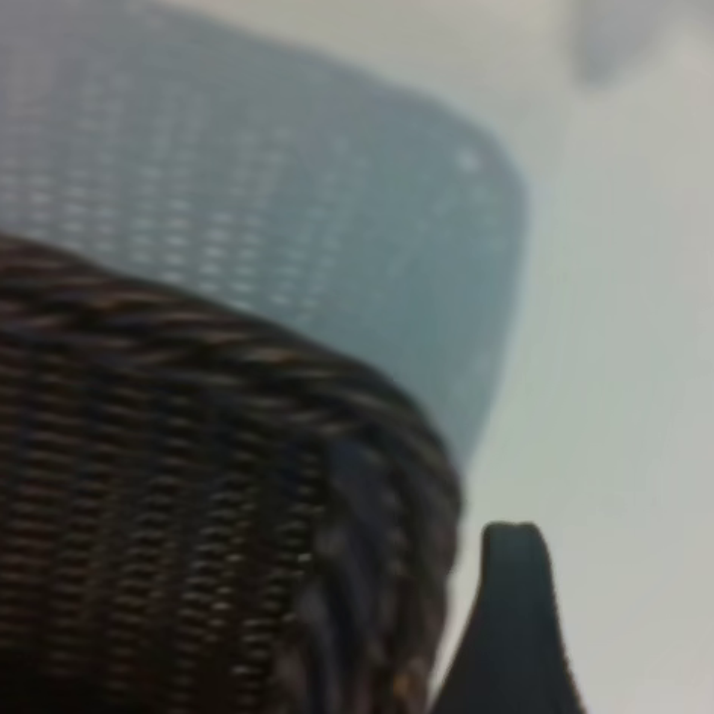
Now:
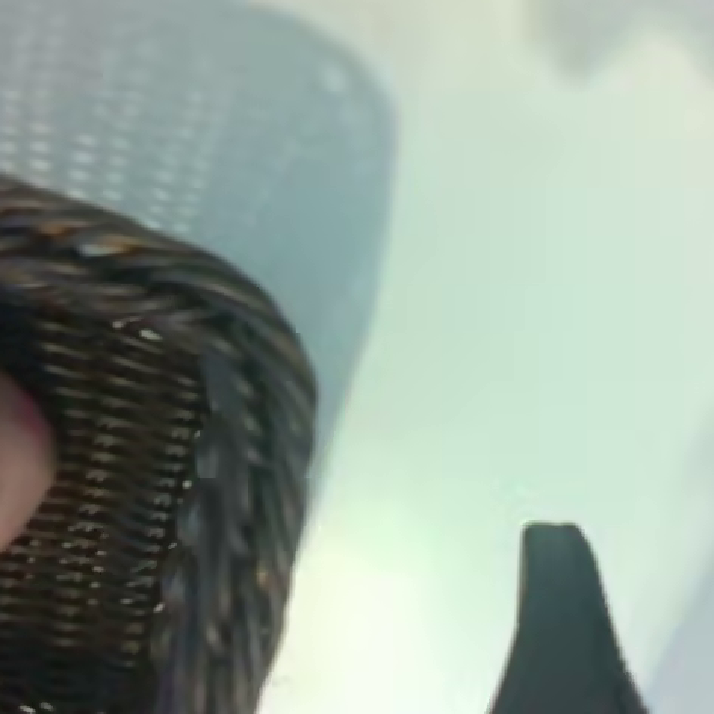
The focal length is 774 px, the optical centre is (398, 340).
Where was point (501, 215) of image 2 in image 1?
[634, 297]
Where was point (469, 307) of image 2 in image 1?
[596, 391]
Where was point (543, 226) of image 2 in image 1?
[679, 309]
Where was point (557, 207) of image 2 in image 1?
[695, 290]
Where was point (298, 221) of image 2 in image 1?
[424, 302]
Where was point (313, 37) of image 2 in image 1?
[446, 117]
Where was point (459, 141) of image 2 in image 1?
[593, 222]
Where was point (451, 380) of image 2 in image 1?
[574, 464]
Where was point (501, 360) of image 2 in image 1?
[628, 446]
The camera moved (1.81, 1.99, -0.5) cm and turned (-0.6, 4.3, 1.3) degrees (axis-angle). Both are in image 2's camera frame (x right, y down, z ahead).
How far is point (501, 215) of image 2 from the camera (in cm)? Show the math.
Same point in image 1: (634, 297)
Lens distortion: small
Without the rotation = (634, 297) rotated by (0.6, -4.3, -1.3) degrees = (571, 285)
Parallax in x = 571 − 501 = 70 px
Pixels from centre = 571 − 398 = 173 px
Depth = (focal length × move right − pixels from centre × move ahead) / parallax = (774 × 1.81 − 173 × (-0.5)) / 70 = (1400.94 − (-86.5)) / 70 = 1487.44 / 70 = 21.2 cm
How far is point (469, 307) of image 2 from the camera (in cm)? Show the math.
Same point in image 1: (596, 391)
Lens distortion: small
Without the rotation = (596, 391) rotated by (0.6, -4.3, -1.3) degrees = (536, 378)
Parallax in y = 378 − 307 = 71 px
Pixels from centre = 378 − 340 = 38 px
Depth = (focal length × move down − pixels from centre × move ahead) / parallax = (774 × 1.99 − 38 × (-0.5)) / 71 = (1540.26 − (-19)) / 71 = 1559.26 / 71 = 22.0 cm
